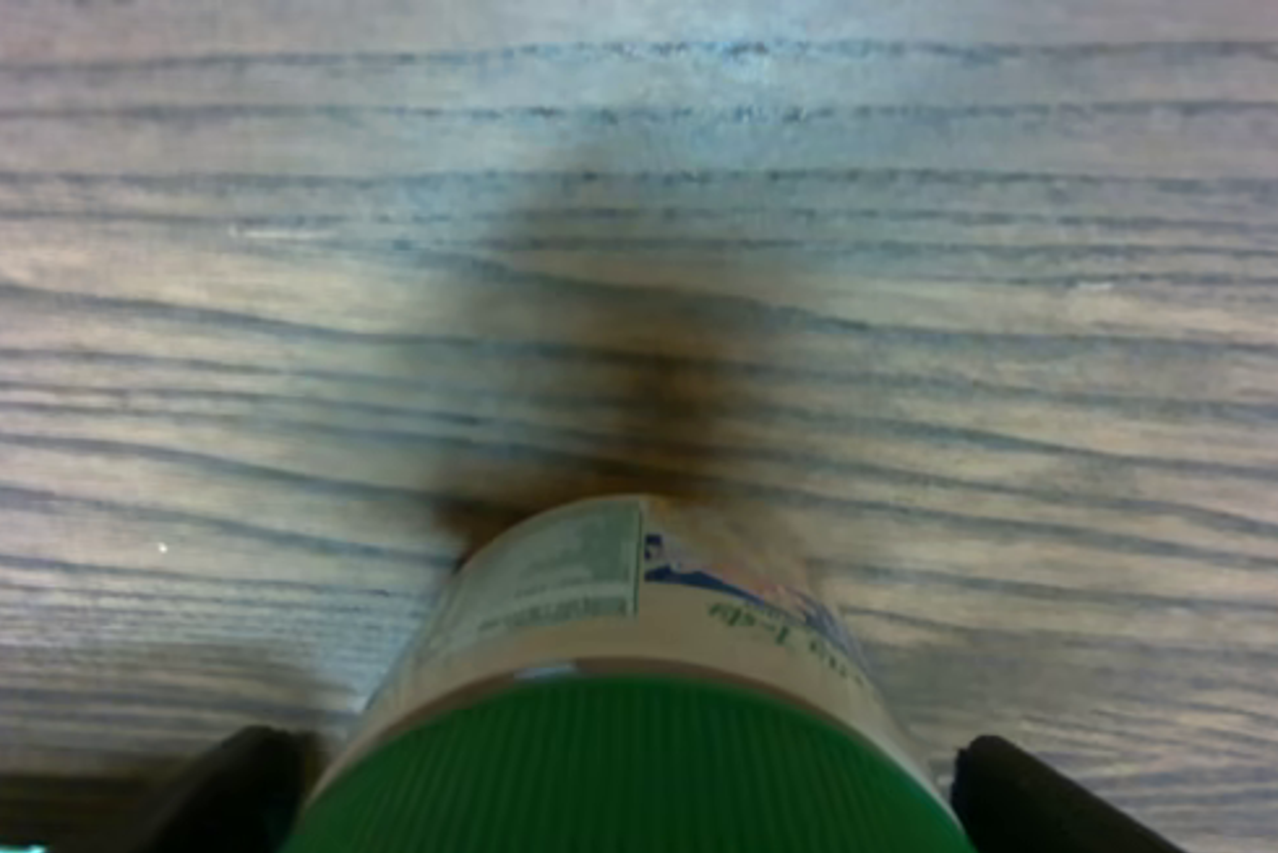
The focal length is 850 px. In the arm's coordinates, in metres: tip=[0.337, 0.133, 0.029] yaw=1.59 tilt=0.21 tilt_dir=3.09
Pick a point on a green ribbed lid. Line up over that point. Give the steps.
Green ribbed lid: at (606, 796)
Where the gripper would land: (628, 638)
Error right in the picture ≈ -0.003 m
Error up in the picture ≈ 0.020 m, after correcting for the viewing angle (in raw pixels, the point is below the landing spot)
Picture right, in the arm's axes = (cos(yaw), sin(yaw)) = (cos(1.59), sin(1.59)) = (-0.019, 1.000)
Picture up, in the arm's axes = (-sin(yaw), cos(yaw)) = (-1.000, -0.019)
Move = error right · picture right + error up · picture up = -0.003 · (-0.019, 1.000) + 0.020 · (-1.000, -0.019) = (-0.020, -0.003) m
New position = tip + move = (0.337, 0.133) + (-0.020, -0.003) = (0.317, 0.130) m
Length of the move = √((-0.020)² + (-0.003)²) = 0.02022 m
Lined up to begin with (within 0.02 m)? 0.02022 ≥ 0.02, so no
